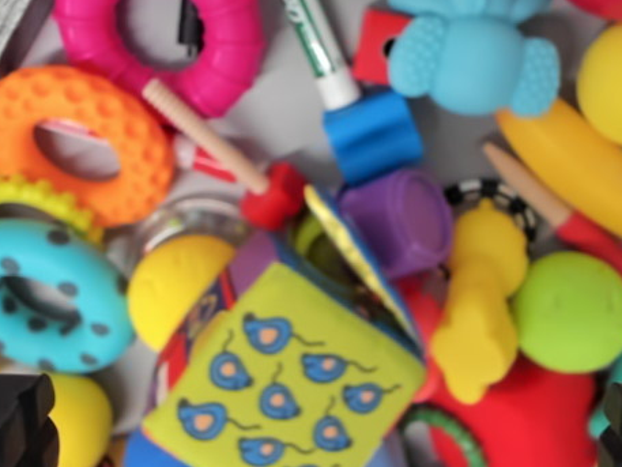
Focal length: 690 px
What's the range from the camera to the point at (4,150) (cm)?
33.1 centimeters
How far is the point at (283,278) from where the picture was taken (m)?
0.244 meters
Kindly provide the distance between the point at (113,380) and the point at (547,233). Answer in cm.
25.8 centimeters
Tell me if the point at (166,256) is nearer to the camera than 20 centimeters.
no
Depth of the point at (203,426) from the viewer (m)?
0.245 meters
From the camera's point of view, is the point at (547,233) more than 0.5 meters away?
no
